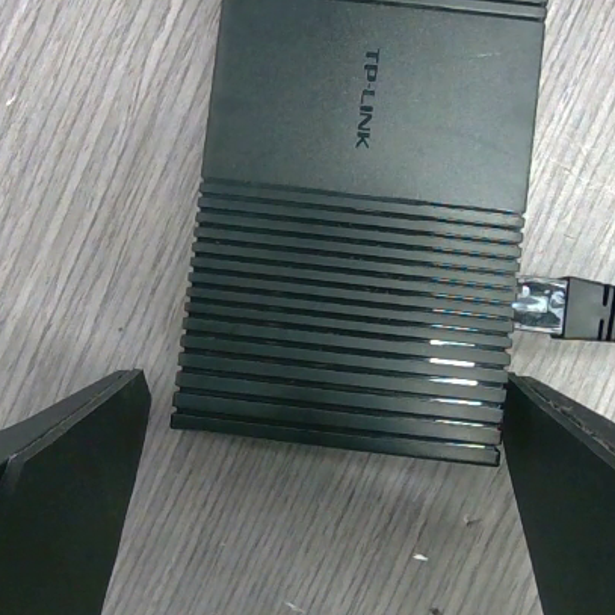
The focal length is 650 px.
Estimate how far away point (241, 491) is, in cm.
15.4
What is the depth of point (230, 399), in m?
0.128
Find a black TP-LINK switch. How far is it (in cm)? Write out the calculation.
Pixel: (366, 201)
Endpoints: (202, 171), (525, 206)
Size in pixels = √((525 − 202)² + (206 − 171)²) = 325 px
Real size ≈ 6.4 cm
Depth = focal length × real size / size in pixels = 650 × 6.4 / 325 = 12.8 cm
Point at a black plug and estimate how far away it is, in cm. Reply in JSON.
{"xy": [585, 312], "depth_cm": 13.6}
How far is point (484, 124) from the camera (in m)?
0.129
